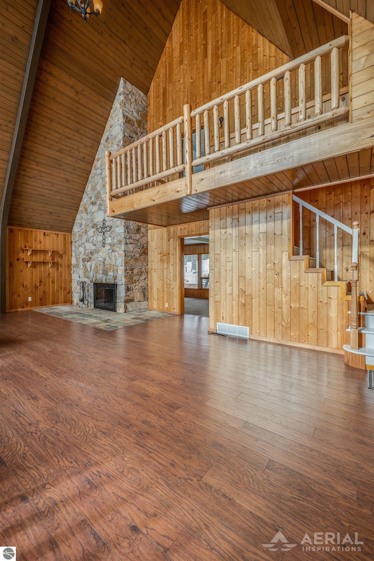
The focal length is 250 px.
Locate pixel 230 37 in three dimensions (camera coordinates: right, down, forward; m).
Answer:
(0.90, -5.05, 5.25)

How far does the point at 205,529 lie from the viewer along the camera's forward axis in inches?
43.9

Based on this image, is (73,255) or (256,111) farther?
(73,255)

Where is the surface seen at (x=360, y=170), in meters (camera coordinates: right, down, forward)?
(2.06, -1.31, 3.01)

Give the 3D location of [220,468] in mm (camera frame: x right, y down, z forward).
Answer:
(191, 1091, 1464)

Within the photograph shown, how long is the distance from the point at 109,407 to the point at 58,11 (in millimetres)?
7190

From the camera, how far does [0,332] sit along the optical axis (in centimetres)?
470

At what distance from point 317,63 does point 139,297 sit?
5.71 meters

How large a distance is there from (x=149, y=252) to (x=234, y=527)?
634cm

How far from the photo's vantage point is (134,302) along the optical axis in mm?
6777

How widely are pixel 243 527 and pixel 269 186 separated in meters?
3.49

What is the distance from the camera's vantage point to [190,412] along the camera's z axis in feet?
6.70

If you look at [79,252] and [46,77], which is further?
[79,252]

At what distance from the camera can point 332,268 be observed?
4.23m

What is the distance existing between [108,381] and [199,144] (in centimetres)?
328

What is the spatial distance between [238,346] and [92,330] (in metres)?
2.80

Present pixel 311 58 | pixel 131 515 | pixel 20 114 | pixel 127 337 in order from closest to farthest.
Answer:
pixel 131 515, pixel 311 58, pixel 127 337, pixel 20 114

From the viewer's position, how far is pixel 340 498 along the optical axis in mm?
1274

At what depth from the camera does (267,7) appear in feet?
12.3

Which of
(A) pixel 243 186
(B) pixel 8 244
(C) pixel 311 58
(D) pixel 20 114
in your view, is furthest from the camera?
(B) pixel 8 244

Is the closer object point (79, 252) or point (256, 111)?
point (256, 111)

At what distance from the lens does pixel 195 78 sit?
5.90 m

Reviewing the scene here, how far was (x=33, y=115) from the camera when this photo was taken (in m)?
5.71
